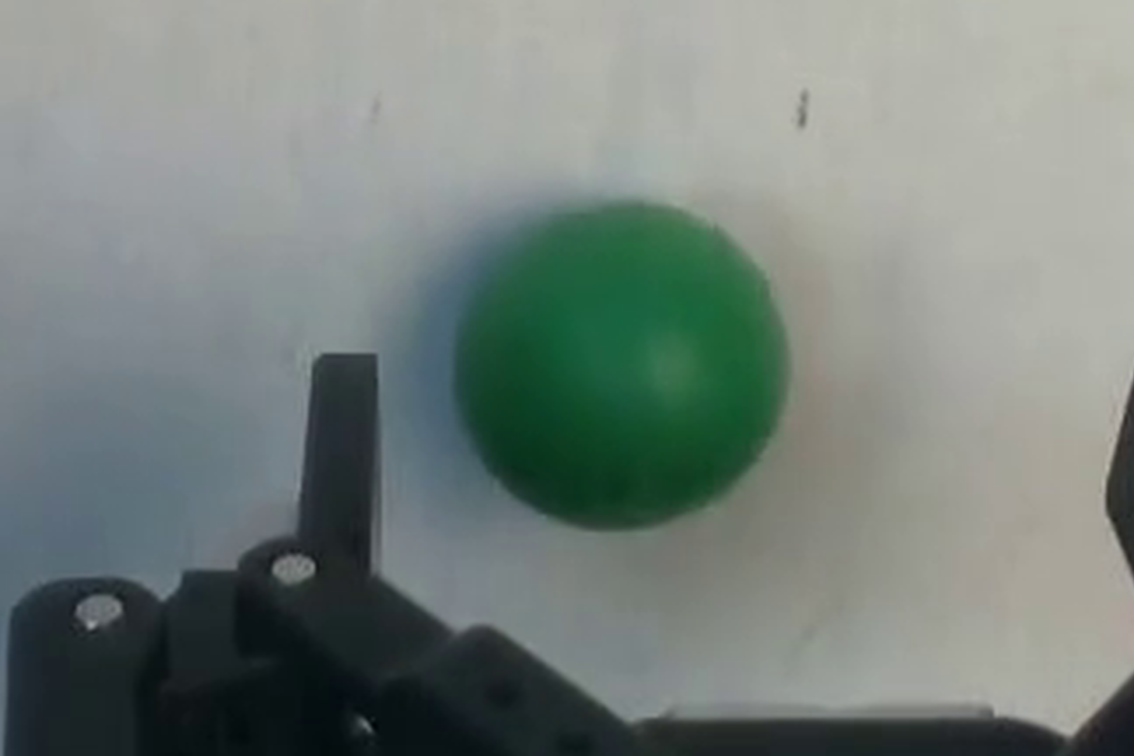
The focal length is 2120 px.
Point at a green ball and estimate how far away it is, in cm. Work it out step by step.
Location: (621, 362)
Edge pixels: (453, 365), (789, 365)
Apparent size = 789 - 453 = 336 px
Actual size ≈ 4.4 cm
Depth = focal length × actual size / apparent size = 2120 × 4.4 / 336 = 27.8 cm
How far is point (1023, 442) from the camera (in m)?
0.320
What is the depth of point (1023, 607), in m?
0.338
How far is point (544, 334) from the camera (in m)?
0.267
